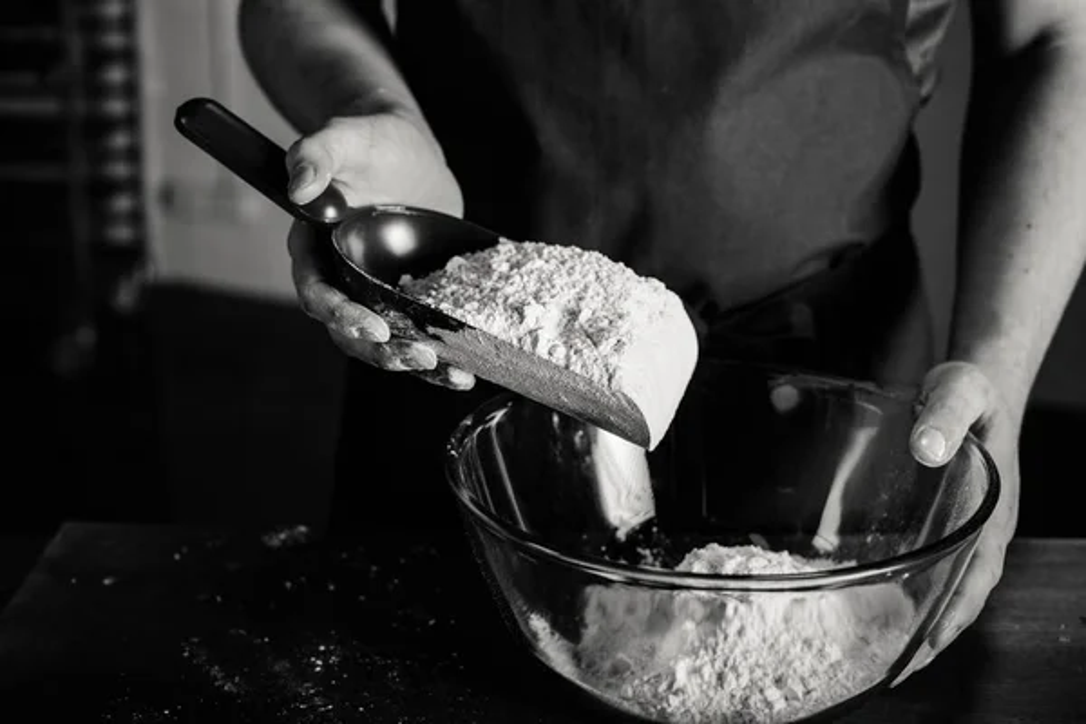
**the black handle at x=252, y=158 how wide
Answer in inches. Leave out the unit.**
1.0

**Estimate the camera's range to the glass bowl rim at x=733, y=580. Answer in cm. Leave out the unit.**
73.0

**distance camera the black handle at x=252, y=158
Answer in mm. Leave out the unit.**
908

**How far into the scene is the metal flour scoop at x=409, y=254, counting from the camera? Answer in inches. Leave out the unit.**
36.7

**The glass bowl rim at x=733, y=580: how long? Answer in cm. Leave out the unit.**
21.7

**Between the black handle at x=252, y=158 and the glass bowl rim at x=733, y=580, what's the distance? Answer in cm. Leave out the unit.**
34.2

